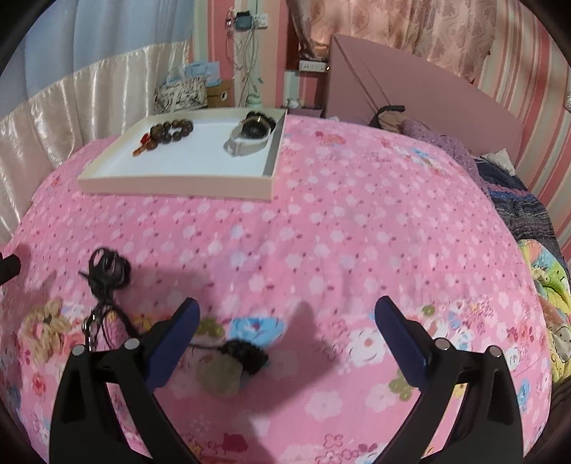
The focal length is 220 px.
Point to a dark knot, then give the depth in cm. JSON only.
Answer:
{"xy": [248, 356], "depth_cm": 13.5}

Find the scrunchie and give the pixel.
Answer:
[45,328]

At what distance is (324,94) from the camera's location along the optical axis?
105.3 cm

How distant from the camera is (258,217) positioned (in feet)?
0.787

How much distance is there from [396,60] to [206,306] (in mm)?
1430

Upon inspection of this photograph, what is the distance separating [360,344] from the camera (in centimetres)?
15.4

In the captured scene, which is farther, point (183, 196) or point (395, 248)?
point (183, 196)

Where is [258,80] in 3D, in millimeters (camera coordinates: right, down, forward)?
(-159, -881, 1026)

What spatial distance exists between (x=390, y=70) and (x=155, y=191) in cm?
131.8

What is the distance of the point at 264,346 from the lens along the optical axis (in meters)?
0.152

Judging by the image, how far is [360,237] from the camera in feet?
0.742

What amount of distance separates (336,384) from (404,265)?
13.7 centimetres

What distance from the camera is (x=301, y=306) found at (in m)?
0.176

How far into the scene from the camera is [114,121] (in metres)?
0.516

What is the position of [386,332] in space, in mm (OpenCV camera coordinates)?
(48, 47, 89)

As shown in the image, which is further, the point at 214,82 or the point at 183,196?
the point at 214,82

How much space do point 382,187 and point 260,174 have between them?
0.170 metres

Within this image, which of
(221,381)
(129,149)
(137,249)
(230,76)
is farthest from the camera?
(230,76)

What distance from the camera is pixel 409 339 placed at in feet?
0.224
